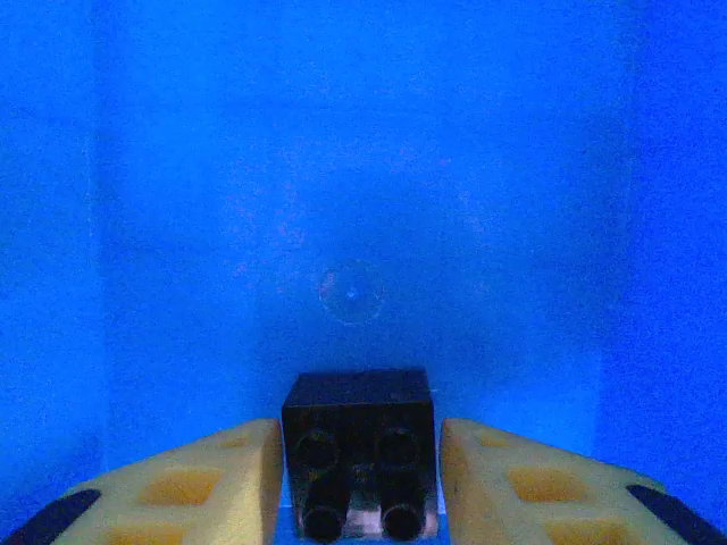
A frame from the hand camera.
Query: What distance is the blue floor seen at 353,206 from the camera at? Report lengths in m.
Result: around 0.106 metres
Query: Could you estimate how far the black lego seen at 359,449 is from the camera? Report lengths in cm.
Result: around 9.1 centimetres
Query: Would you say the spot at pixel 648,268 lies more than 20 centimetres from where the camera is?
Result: nope
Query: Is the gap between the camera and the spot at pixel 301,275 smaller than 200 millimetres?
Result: yep
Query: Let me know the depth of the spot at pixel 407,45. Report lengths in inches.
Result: around 4.0 inches
